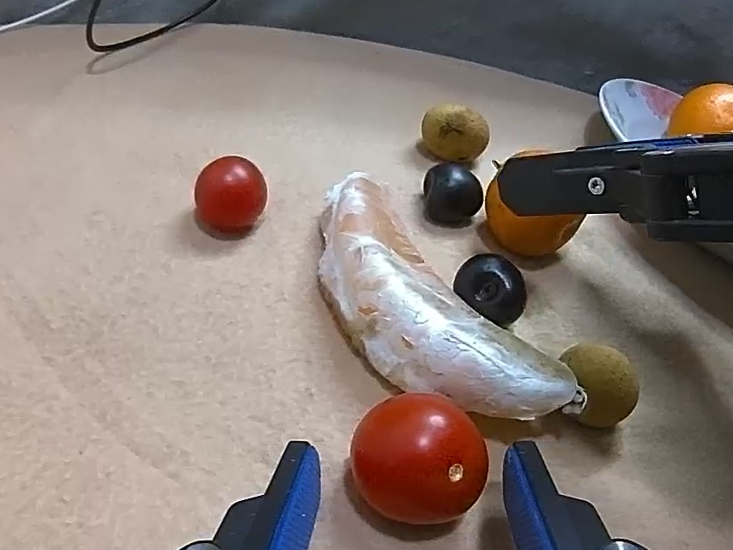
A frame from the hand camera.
Question: When the tomato at (420, 459) is the comparison point, does the orange at (711, 110) sit closer to the camera or farther from it?
A) closer B) farther
Answer: B

Question: State whether the tomato at (420, 459) lies to the right or left of the orange at (711, 110) as seen in the image.
A) left B) right
Answer: A

Question: If the plate at (634, 110) were picked up and set down at the tomato at (420, 459), which way would it have moved across the image: left or right?
A) left B) right
Answer: A

Question: Moving the tomato at (420, 459) so it sits at the plate at (634, 110): farther from the camera, or closer to the camera?
A) closer B) farther
Answer: B

Question: is the tomato at (420, 459) less than 20 millimetres across
A) No B) Yes
Answer: A

Question: Toward the tomato at (420, 459), does the plate at (634, 110) need to move up or down in the image?
A) down B) up
Answer: A

Question: For reaching the tomato at (420, 459), does the orange at (711, 110) go up or down in the picture?
A) up B) down
Answer: B

